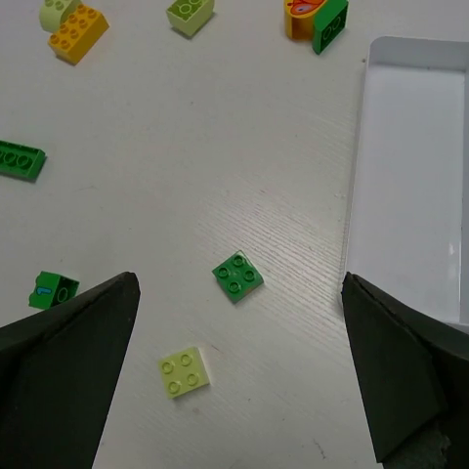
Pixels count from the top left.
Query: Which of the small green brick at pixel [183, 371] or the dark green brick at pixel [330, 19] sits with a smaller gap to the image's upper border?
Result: the dark green brick
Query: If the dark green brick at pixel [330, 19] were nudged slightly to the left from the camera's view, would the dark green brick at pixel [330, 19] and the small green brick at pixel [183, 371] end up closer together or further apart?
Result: closer together
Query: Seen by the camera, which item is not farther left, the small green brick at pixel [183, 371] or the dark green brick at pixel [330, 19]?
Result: the dark green brick
